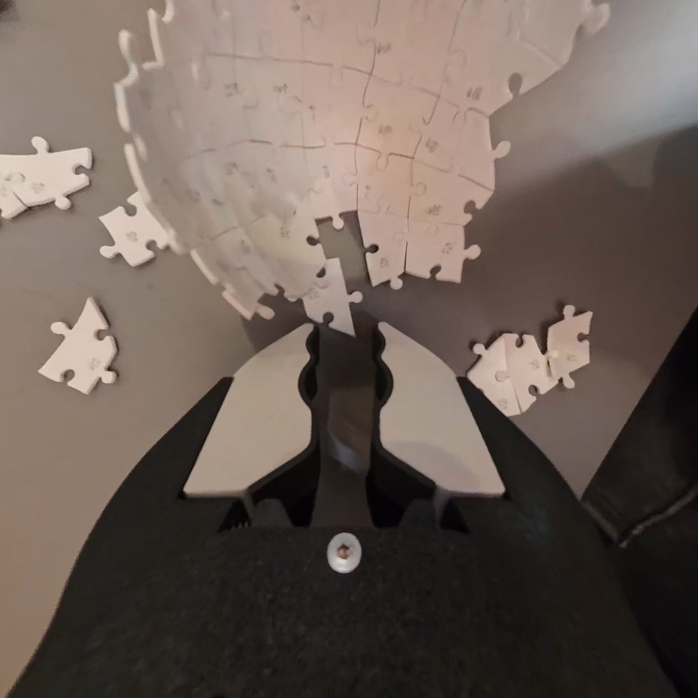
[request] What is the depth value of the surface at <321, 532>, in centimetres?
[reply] 5.2 centimetres.
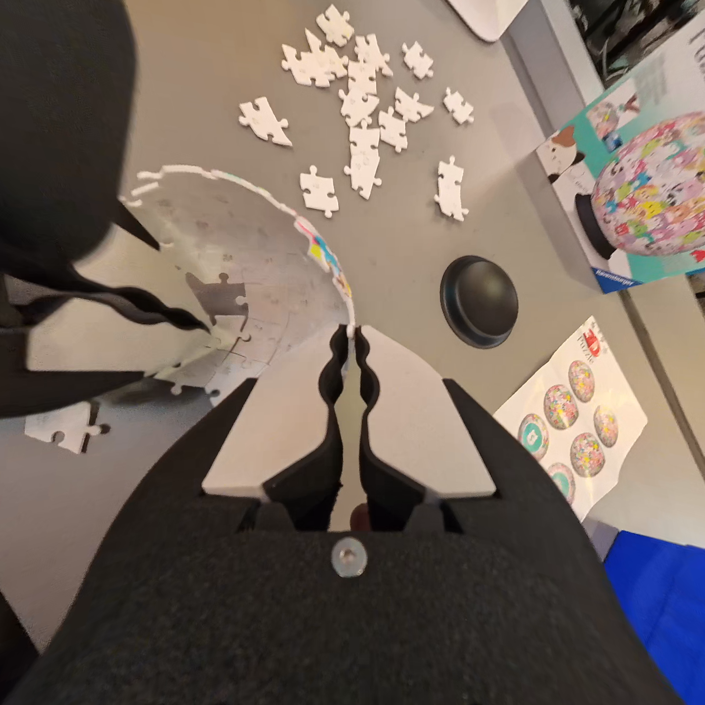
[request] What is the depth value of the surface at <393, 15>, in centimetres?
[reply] 29.1 centimetres.
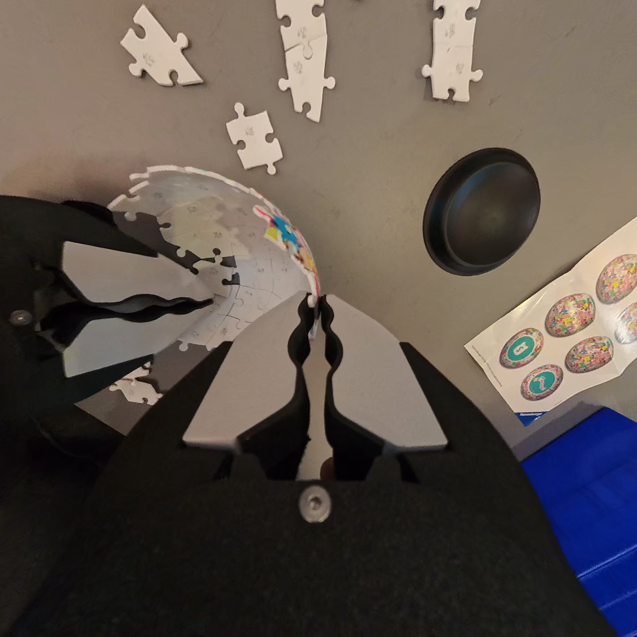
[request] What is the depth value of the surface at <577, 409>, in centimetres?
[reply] 30.3 centimetres.
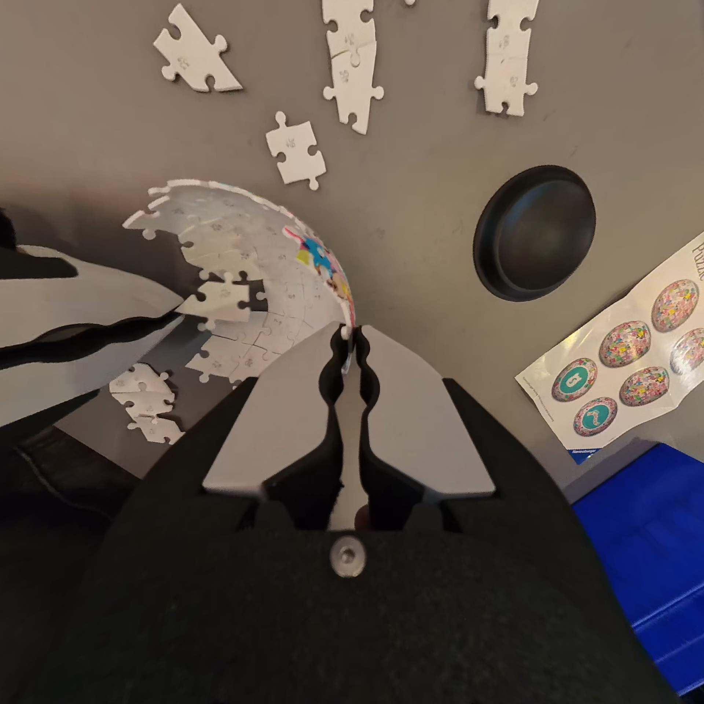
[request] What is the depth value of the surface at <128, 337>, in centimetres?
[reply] 14.6 centimetres.
